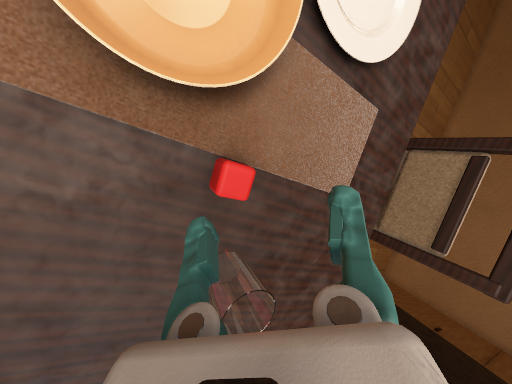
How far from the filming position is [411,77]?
0.431m

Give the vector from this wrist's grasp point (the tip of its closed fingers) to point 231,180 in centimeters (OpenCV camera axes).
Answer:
(-4.0, -3.0, 12.5)

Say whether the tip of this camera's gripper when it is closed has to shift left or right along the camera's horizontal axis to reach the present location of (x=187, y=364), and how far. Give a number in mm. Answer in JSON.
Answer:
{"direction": "left", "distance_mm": 23}

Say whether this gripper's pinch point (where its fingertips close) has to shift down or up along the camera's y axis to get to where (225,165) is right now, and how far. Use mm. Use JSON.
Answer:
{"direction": "up", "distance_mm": 49}

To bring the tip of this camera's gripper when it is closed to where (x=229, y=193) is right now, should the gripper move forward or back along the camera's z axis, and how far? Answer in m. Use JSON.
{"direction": "forward", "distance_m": 0.128}

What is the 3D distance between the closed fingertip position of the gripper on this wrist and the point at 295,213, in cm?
26.5

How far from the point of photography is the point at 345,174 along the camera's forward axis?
1.314ft

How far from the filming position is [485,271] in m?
1.600

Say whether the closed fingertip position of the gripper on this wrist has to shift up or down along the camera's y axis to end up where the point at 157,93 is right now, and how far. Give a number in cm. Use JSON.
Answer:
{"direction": "up", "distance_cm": 13.2}

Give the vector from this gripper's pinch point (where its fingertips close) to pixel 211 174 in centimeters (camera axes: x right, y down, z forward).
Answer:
(-7.5, -4.1, 16.2)

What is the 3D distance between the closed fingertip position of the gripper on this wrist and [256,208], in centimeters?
21.2

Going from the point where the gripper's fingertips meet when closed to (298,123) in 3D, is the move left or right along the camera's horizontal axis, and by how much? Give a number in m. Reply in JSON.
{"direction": "right", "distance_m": 0.064}

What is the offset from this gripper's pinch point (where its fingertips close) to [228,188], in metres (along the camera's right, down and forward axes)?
(-0.044, -0.019, 0.126)

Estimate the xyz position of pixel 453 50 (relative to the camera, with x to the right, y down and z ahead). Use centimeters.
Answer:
(184.9, -132.5, 176.5)

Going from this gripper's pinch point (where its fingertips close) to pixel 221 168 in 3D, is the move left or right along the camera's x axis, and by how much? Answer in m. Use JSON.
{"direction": "left", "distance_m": 0.053}

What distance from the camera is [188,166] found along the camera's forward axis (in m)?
0.267

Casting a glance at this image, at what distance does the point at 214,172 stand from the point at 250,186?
0.180 ft

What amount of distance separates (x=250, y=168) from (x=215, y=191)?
56mm

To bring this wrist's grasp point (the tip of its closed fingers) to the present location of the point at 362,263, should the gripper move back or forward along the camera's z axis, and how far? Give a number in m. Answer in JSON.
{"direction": "back", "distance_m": 0.054}

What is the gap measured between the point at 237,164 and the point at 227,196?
0.045 m
